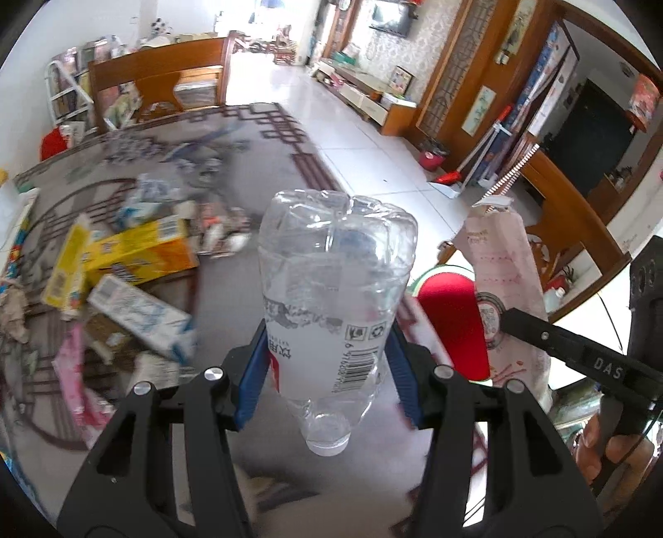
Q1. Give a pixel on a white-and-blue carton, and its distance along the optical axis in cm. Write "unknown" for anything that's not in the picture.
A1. x=141, y=315, 17.3 centimetres

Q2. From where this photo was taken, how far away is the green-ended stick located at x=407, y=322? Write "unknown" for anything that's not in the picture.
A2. unknown

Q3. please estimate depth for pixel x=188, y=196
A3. 33.2 centimetres.

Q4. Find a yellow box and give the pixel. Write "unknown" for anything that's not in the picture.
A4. x=141, y=253

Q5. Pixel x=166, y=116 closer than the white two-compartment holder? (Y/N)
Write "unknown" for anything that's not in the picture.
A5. unknown

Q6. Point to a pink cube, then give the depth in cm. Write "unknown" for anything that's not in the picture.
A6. unknown

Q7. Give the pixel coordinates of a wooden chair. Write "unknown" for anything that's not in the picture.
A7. x=162, y=87

